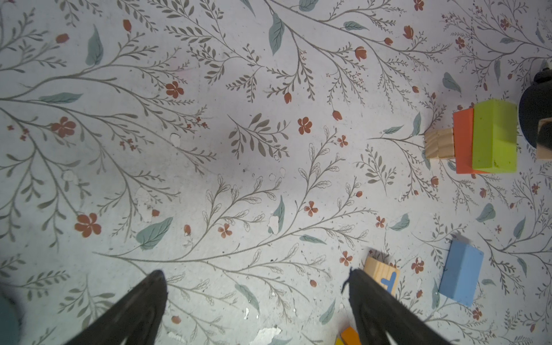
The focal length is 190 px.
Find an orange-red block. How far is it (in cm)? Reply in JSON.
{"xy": [463, 118], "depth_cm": 19.5}
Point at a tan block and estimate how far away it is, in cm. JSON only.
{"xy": [380, 271], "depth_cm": 19.5}
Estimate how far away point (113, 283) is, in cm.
15.9
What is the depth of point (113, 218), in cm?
16.2
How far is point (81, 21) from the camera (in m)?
0.164
